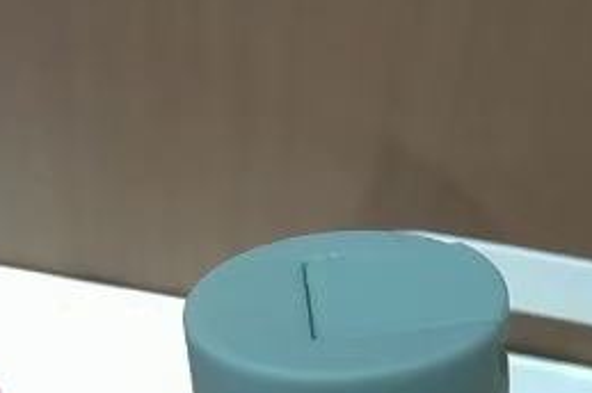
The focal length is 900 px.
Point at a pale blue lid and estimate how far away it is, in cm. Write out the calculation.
Location: (348, 359)
Opposite edges: (190, 366), (506, 366)
Apparent size = 506 - 190 = 316 px
Real size ≈ 4.1 cm
Distance from the camera = focal length × real size / apparent size = 900 × 4.1 / 316 = 11.7 cm
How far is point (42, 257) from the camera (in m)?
0.527
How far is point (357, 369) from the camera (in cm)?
10.6
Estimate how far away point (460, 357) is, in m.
0.110
